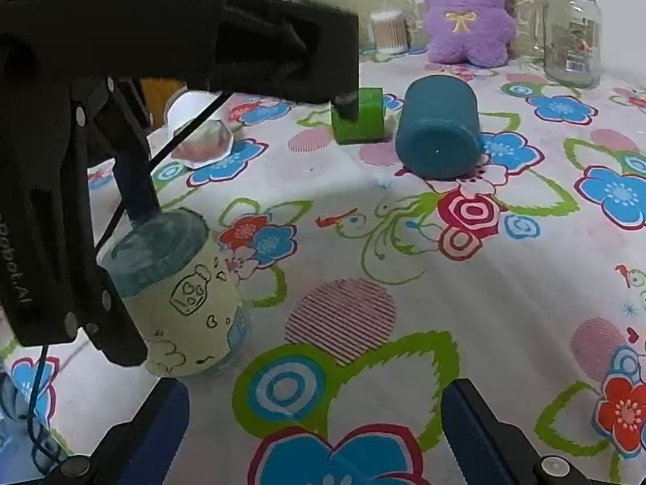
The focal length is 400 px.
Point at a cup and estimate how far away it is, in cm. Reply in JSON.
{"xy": [180, 302], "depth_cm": 17.2}
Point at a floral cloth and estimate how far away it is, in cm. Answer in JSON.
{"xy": [545, 257], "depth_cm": 21.2}
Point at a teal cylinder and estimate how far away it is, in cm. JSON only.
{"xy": [438, 134], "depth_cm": 26.2}
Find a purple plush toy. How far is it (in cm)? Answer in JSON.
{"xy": [466, 4], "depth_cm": 43.0}
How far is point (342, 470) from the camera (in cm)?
15.5
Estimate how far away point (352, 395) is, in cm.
18.0
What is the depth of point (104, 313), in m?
0.131
